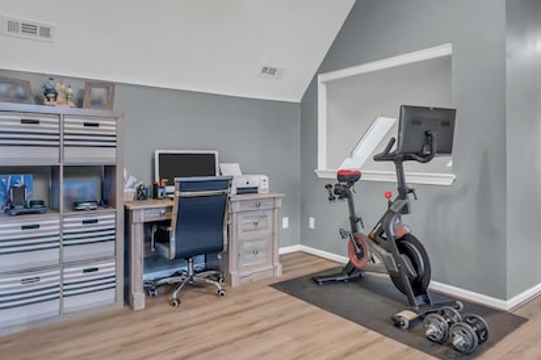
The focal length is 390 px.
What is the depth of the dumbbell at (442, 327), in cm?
240.8
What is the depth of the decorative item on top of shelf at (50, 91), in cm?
300.6
